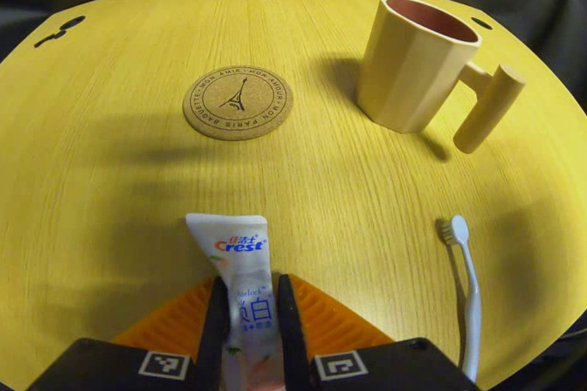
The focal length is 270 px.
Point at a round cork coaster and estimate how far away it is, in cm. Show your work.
Pixel: (240, 97)
Edges: (184, 103), (292, 103)
Apparent size = 292 - 184 = 108 px
Real size ~ 8.9 cm
Distance from the camera = focal length * real size / apparent size = 270 * 8.9 / 108 = 22.2 cm
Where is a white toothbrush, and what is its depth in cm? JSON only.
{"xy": [454, 232], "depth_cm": 14.0}
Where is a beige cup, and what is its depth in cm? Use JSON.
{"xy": [423, 43], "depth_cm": 12.7}
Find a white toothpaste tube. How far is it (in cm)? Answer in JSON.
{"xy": [232, 236], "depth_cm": 13.1}
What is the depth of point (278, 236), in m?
0.159
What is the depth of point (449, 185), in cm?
17.3
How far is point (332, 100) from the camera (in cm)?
22.1
